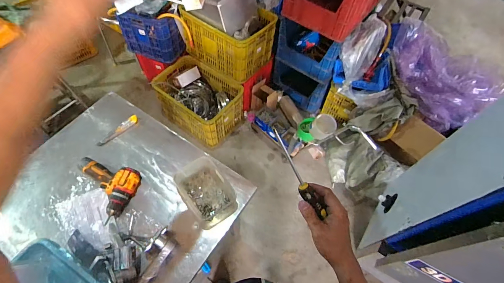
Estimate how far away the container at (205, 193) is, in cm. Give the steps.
Endpoints: (187, 164), (225, 219)
Physical size ~ 22.2 cm
Size in the image = sqrt((225 - 187)**2 + (219 - 164)**2) = 67 px
Focal length ~ 270 px
Depth = focal length * physical size / size in the image = 270 * 22.2 / 67 = 89.5 cm
